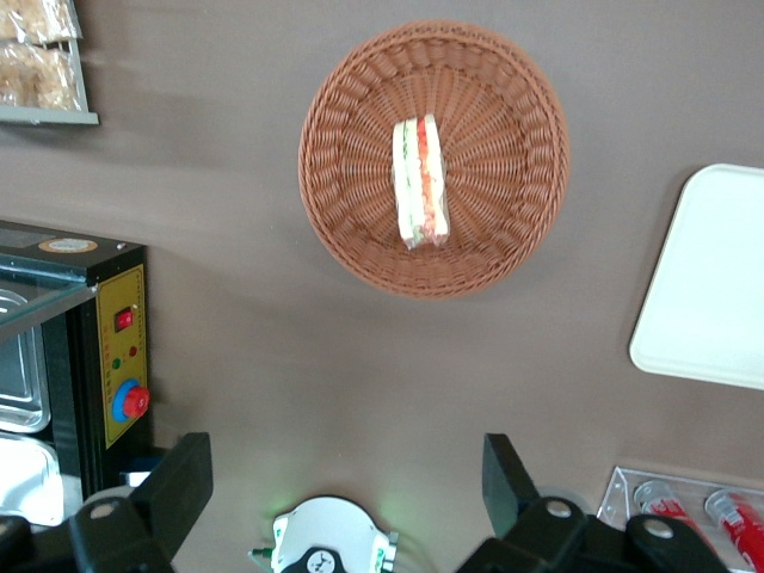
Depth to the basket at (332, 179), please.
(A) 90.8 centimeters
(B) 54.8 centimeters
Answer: B
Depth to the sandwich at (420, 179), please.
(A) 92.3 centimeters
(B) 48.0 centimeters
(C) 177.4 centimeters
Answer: B
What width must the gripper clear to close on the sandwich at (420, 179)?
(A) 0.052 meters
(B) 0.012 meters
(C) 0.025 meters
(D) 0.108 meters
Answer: A
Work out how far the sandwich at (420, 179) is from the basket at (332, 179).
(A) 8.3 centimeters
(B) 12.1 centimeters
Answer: B
